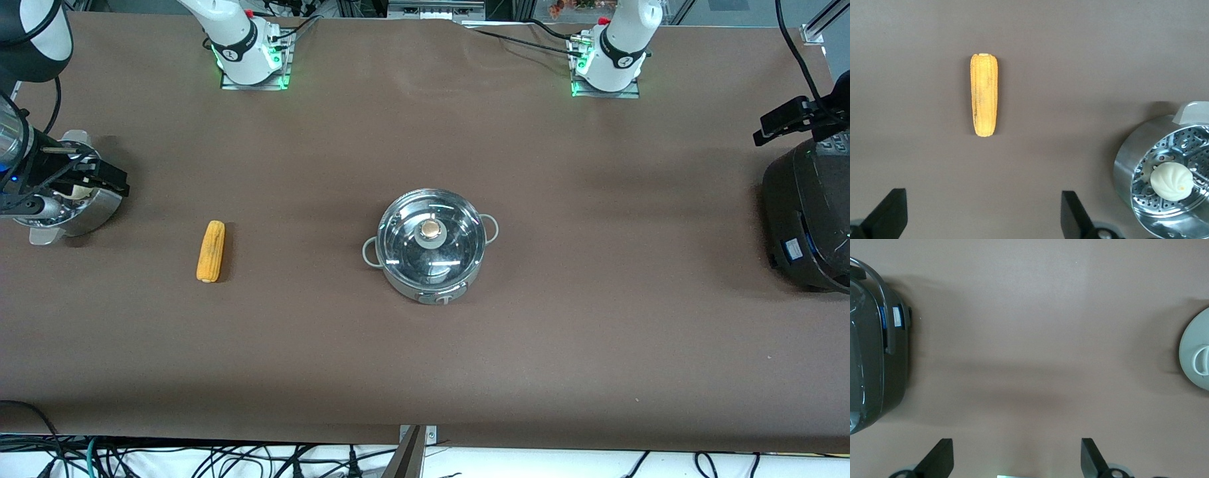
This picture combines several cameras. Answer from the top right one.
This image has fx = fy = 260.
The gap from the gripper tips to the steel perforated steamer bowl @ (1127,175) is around 42 centimeters.
